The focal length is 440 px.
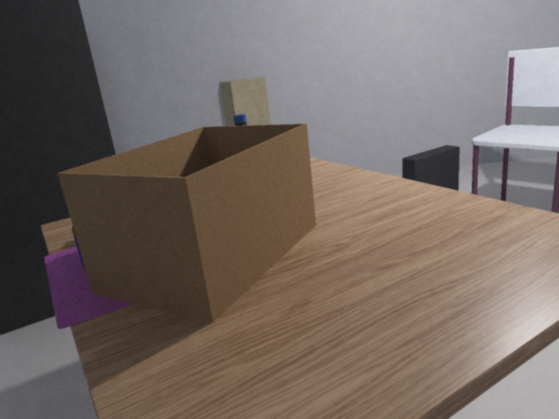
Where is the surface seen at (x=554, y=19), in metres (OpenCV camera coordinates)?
(1.899, -1.313, 3.035)

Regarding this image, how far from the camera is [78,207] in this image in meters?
0.70

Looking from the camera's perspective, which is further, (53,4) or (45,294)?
(45,294)

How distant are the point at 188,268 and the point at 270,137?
15.58 inches

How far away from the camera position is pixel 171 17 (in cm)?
314.0

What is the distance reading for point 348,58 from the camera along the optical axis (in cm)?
318.1

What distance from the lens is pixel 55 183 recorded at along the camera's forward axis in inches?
71.47

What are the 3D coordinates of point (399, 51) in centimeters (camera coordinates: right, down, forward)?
(86.2, -113.1, 315.1)

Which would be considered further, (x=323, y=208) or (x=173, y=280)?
(x=323, y=208)

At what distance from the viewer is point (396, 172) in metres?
3.44

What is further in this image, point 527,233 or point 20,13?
point 20,13

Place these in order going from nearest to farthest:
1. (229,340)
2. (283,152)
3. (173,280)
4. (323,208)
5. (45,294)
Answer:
1. (229,340)
2. (173,280)
3. (283,152)
4. (323,208)
5. (45,294)

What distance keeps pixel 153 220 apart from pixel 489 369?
46.7cm

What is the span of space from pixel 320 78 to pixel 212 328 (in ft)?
9.43

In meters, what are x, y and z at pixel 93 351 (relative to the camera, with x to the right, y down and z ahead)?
(-0.259, 0.197, 0.609)

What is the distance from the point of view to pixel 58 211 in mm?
1845

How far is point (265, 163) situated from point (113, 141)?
3048 millimetres

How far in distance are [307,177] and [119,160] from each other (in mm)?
364

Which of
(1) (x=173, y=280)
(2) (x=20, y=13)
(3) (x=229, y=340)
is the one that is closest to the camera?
(3) (x=229, y=340)

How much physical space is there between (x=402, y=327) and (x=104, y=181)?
469 millimetres

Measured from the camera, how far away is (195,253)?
24.01 inches

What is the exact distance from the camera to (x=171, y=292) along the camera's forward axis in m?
0.66

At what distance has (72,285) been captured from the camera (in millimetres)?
810
